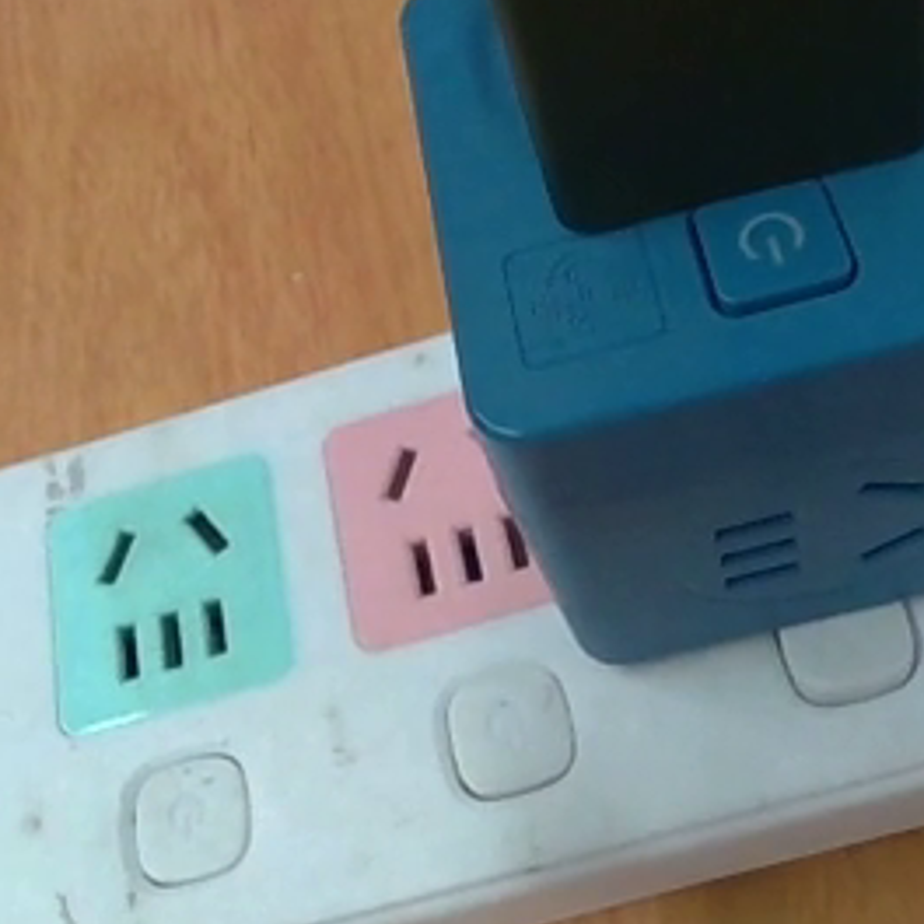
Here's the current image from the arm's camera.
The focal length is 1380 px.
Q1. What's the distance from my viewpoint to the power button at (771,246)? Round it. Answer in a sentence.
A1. The camera depth at the power button at (771,246) is 12cm.

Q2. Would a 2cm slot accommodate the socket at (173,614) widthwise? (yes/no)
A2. no

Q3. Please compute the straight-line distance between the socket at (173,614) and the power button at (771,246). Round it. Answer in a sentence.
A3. distance from the socket at (173,614) to the power button at (771,246) is roughly 10cm

